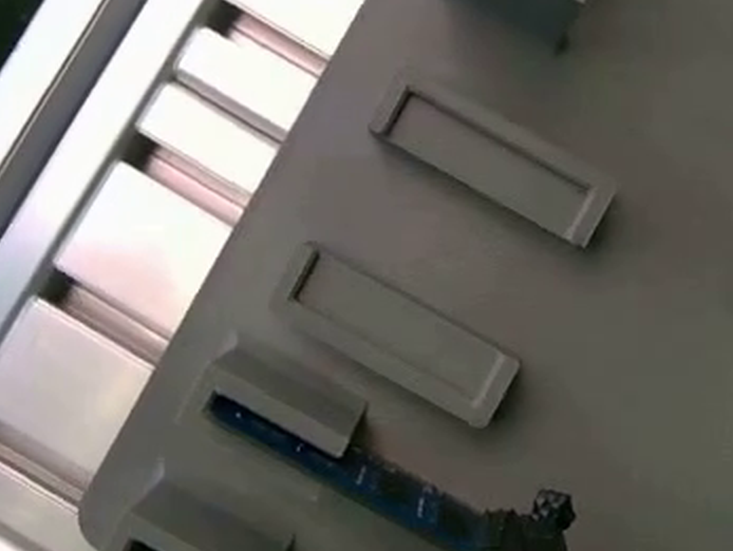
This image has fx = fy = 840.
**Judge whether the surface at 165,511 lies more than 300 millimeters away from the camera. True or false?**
False

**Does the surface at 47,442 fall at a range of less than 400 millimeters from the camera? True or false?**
True

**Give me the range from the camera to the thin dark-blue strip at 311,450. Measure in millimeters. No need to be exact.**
188 millimeters

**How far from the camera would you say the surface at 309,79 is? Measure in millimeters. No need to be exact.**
210 millimeters

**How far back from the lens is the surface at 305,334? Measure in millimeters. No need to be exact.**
206 millimeters

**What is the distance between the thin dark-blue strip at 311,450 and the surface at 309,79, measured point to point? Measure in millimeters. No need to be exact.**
90 millimeters

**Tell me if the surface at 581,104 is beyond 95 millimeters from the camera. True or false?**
True

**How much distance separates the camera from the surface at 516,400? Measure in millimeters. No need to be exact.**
203 millimeters

